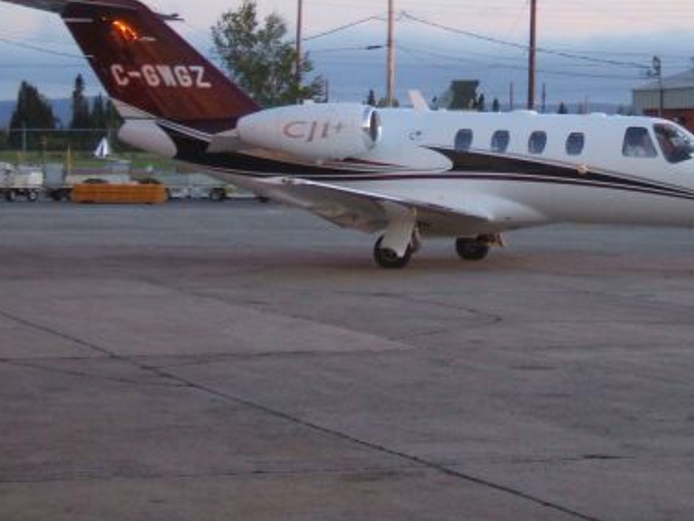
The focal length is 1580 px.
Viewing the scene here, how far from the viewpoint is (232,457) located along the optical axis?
9.65 m

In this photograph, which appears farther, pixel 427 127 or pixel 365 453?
pixel 427 127

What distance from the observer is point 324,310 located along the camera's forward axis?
1847 centimetres

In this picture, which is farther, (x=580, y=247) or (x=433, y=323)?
(x=580, y=247)

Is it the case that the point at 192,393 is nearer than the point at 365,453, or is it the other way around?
the point at 365,453

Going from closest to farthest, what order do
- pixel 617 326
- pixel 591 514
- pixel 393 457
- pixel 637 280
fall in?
pixel 591 514 → pixel 393 457 → pixel 617 326 → pixel 637 280

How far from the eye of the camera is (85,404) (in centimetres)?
1163

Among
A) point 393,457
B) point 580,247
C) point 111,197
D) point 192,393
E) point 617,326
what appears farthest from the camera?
point 111,197

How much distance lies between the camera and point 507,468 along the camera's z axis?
9350 millimetres

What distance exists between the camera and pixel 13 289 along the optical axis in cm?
2060

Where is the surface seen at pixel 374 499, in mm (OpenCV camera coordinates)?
(149, 1279, 8525)

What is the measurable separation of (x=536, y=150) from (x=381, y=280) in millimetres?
3766

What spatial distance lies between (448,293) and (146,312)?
4.40m

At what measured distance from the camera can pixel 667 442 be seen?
10.2 metres

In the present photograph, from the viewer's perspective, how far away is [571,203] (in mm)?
24586

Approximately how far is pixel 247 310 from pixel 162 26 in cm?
894

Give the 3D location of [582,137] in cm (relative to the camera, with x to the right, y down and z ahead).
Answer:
(369, -193, 2456)

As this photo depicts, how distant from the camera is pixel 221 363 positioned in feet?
45.5

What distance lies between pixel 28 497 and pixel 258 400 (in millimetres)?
3460

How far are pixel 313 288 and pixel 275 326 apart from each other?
472 cm

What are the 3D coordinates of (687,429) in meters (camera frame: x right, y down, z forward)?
(2.31, 1.15, 10.67)

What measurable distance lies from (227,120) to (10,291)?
6.42m

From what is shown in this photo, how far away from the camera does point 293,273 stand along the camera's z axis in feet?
78.1
